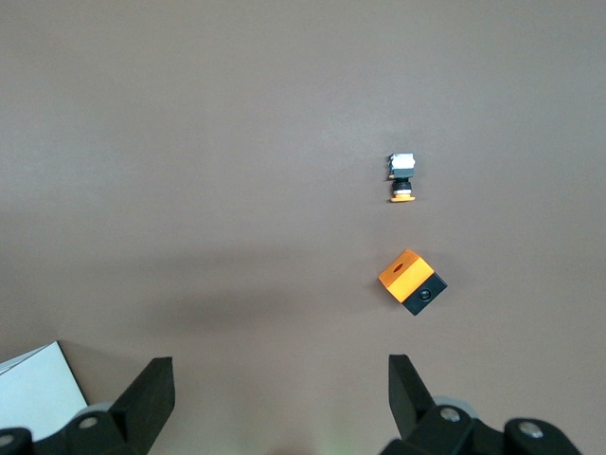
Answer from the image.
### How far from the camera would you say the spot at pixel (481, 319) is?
About 64.7 cm

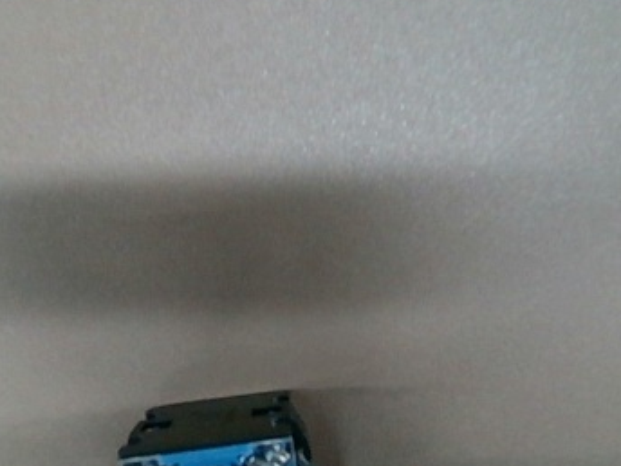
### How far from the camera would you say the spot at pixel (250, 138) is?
About 14.7 cm

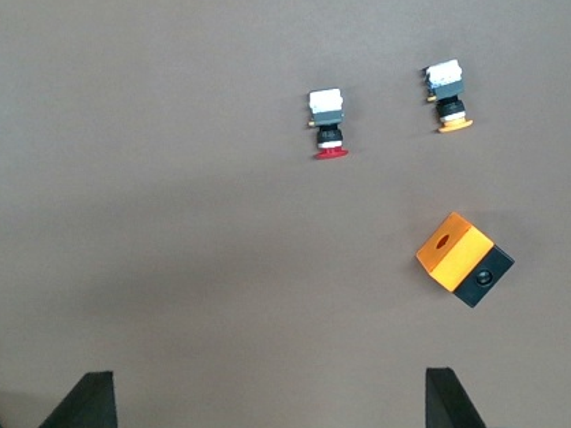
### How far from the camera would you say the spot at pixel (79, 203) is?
About 64.5 cm

